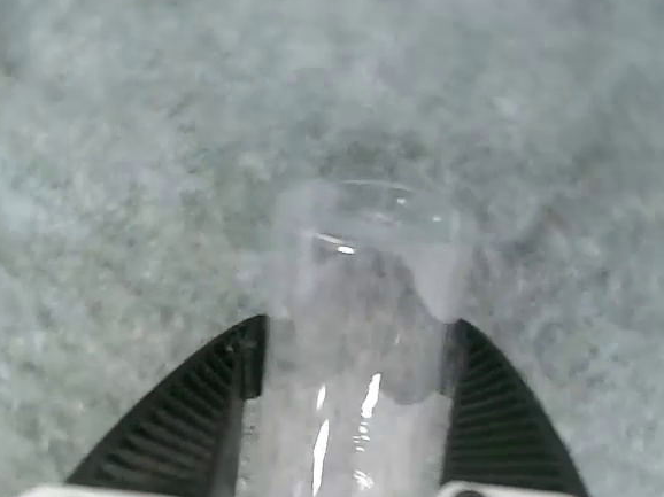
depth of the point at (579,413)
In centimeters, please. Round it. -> 16 centimeters.
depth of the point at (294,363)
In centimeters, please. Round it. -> 14 centimeters.
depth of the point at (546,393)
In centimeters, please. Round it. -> 15 centimeters.
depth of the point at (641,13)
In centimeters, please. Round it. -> 11 centimeters.
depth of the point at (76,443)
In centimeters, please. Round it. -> 16 centimeters.
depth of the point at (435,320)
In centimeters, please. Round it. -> 13 centimeters.
